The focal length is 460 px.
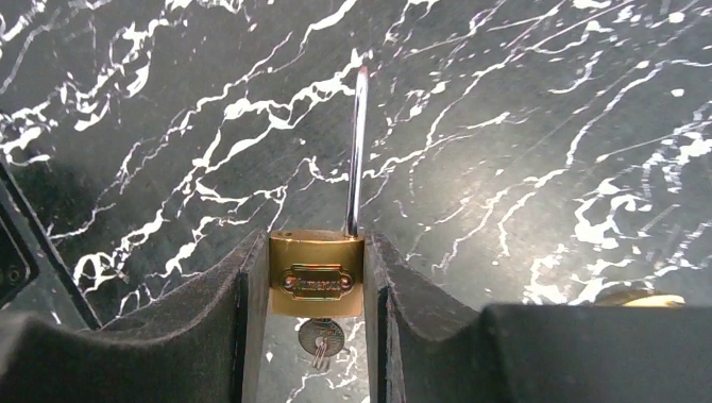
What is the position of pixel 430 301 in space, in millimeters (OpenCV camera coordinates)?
(14, 18, 87)

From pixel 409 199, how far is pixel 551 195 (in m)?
0.090

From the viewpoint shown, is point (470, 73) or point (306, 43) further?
point (306, 43)

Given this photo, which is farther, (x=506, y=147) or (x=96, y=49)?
(x=96, y=49)

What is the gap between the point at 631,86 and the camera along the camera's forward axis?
0.966ft

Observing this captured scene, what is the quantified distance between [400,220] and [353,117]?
78mm

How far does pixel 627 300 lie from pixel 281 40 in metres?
0.288

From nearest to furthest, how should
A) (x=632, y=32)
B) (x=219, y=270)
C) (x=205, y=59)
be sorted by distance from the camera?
1. (x=219, y=270)
2. (x=632, y=32)
3. (x=205, y=59)

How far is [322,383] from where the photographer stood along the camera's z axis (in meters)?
0.313

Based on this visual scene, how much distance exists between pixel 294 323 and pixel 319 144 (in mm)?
126

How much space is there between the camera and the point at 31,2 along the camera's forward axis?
37.7 cm

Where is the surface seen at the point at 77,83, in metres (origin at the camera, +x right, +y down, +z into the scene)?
(-0.228, -0.096, 0.363)

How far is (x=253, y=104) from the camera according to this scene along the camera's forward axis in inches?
13.24

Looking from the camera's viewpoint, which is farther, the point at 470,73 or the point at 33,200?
the point at 33,200

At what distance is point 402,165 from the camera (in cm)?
31.5

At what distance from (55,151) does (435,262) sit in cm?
31.1

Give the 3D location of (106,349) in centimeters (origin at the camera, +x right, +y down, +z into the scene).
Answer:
(-2.3, 1.4, 4.2)

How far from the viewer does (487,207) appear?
0.304 m

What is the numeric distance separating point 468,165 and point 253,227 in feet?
0.509

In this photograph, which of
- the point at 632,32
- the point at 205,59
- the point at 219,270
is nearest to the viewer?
the point at 219,270

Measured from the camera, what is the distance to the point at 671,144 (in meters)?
0.288

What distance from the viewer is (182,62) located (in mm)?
349

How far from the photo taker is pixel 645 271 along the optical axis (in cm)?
28.6
